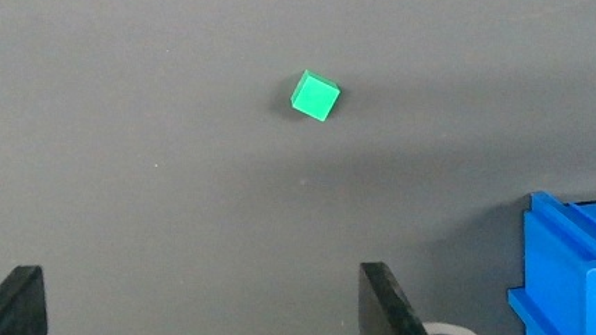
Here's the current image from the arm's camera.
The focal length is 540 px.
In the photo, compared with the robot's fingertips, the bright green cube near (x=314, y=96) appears higher.
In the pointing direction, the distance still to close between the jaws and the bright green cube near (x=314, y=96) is 36.4 cm.
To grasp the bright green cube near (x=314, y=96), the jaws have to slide right.
